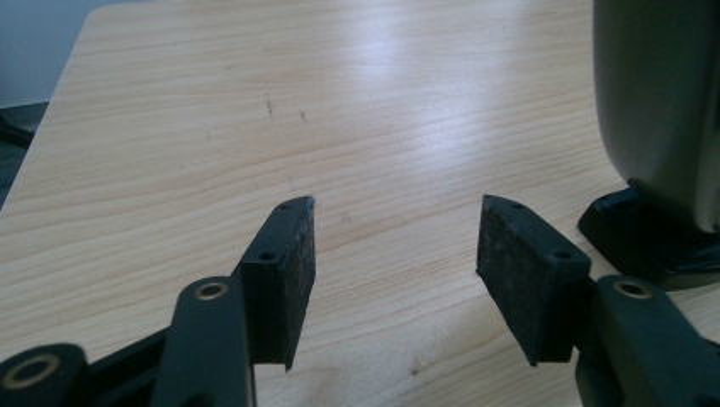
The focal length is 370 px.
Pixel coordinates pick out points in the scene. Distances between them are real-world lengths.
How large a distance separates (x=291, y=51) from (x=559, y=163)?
0.788 ft

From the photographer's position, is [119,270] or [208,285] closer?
[208,285]

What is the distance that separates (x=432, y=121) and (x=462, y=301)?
0.454 feet

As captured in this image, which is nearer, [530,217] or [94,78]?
[530,217]

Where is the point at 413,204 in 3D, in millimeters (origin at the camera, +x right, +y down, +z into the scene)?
(28, 1, 198)

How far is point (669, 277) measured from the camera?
0.152 metres

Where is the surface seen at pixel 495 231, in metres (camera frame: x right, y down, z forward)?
(0.034, 0.007, 0.094)

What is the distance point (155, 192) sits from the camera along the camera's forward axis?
0.670 feet

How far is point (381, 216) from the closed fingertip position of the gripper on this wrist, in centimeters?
7.9

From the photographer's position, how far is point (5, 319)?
152mm

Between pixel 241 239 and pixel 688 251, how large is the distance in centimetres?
19.9

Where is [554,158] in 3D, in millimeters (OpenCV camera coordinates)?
(120, -28, 227)

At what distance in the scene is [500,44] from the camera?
1.139ft

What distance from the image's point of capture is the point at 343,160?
0.737 ft

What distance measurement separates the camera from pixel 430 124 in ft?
0.824

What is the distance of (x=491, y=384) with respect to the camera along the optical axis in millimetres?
134

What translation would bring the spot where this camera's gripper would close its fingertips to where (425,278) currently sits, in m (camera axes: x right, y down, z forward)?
(0.019, 0.027, 0.052)

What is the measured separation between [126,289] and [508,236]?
0.160 metres

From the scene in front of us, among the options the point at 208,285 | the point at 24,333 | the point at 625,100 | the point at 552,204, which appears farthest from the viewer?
the point at 552,204

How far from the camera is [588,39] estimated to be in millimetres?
358

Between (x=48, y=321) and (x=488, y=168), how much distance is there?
227 millimetres

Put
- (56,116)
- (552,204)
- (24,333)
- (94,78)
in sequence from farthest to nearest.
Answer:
1. (94,78)
2. (56,116)
3. (552,204)
4. (24,333)

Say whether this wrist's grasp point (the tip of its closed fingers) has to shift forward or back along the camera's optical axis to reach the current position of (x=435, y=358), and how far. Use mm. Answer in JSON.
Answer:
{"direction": "forward", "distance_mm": 27}

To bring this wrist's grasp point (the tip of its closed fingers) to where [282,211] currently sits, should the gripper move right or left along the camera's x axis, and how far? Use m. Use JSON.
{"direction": "left", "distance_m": 0.029}

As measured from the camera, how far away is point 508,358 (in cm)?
14.1

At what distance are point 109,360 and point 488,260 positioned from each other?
0.287 feet
